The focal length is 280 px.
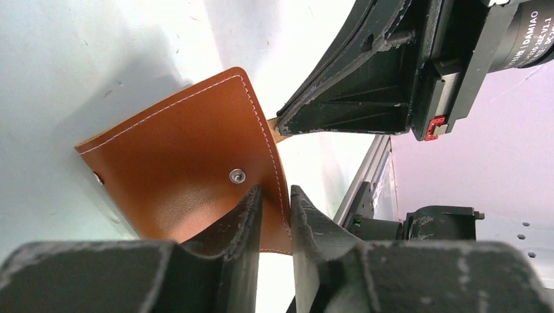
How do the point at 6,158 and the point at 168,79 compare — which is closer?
the point at 6,158

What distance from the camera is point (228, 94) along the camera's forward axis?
0.130 m

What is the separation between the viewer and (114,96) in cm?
13.0

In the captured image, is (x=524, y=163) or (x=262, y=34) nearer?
(x=262, y=34)

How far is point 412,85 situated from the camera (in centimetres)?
14.5

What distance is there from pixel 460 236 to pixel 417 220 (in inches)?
1.81

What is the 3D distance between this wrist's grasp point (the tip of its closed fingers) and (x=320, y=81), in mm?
67

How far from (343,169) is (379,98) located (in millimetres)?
228

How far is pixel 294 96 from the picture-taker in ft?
0.575

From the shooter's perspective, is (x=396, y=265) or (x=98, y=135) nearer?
(x=396, y=265)

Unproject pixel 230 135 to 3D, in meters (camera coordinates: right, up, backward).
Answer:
(-0.023, 0.011, -0.136)

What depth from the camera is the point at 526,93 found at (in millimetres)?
469

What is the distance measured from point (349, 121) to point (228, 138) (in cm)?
8.5

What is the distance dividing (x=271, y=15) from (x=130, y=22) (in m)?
0.133

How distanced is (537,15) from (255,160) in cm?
13.8

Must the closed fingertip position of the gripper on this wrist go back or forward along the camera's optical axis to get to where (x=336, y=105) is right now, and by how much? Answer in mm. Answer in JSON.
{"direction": "forward", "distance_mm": 23}

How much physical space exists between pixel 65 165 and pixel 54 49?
0.153ft

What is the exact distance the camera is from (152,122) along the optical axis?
12.3 cm

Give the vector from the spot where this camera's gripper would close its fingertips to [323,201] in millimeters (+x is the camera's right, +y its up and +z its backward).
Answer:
(53, -33, -178)

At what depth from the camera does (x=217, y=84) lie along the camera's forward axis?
128mm

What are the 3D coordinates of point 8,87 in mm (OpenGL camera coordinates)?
(-96, 25, -99)

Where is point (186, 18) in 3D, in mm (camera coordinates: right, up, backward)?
(-54, 82, -164)

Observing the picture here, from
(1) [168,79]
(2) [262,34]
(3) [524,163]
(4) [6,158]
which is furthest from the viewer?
(3) [524,163]

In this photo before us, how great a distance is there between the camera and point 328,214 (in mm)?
339

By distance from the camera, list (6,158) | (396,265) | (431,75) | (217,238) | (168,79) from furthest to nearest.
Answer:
(168,79)
(431,75)
(6,158)
(217,238)
(396,265)

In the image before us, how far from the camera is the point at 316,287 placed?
53mm

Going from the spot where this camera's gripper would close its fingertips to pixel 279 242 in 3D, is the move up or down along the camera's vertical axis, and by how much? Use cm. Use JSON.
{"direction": "down", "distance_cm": 3.0}
